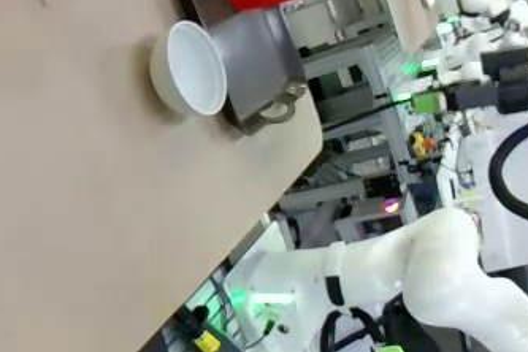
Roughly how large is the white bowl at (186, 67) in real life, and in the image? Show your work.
Real size ≈ 11.6 cm
Edge pixels: (188, 21), (188, 113)
Size in the image = 113 - 21 = 92 px
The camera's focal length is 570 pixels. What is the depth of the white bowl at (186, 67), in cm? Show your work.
Depth = focal length × real size / size in the image = 570 × 11.6 / 92 = 71.9 cm
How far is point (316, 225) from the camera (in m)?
3.223
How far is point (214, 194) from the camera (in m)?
0.826
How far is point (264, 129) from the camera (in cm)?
92.5
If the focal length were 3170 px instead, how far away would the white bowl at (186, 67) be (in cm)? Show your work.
Depth = focal length × real size / size in the image = 3170 × 11.6 / 92 = 399.7 cm
